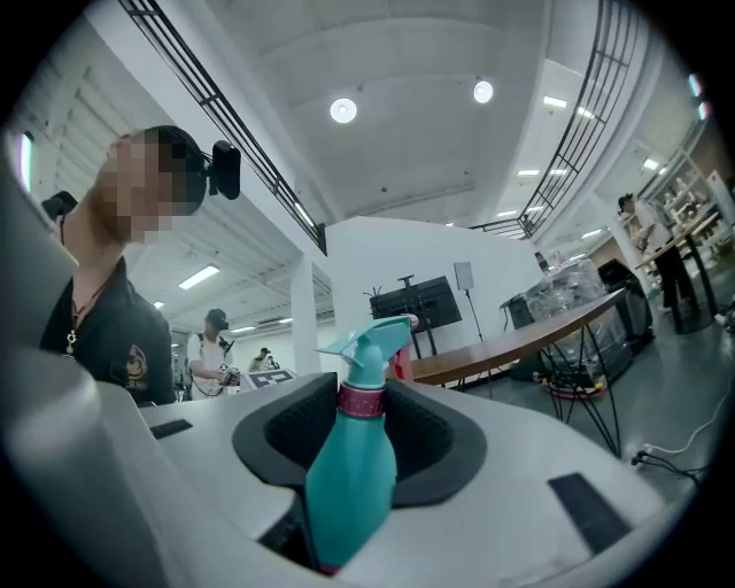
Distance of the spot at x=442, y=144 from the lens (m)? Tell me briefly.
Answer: Seen from the camera, the spot at x=442, y=144 lies at a depth of 3.134 metres.
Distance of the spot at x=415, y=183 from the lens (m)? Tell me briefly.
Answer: Seen from the camera, the spot at x=415, y=183 lies at a depth of 4.124 metres.
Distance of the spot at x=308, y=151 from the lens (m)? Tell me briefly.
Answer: Seen from the camera, the spot at x=308, y=151 lies at a depth of 3.064 metres.
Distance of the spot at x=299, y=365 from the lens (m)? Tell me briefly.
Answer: Seen from the camera, the spot at x=299, y=365 lies at a depth of 1.949 metres.
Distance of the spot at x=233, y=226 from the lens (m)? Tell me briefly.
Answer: Seen from the camera, the spot at x=233, y=226 lies at a depth of 1.905 metres.
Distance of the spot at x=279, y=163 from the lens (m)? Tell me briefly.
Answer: Seen from the camera, the spot at x=279, y=163 lies at a depth of 2.801 metres.
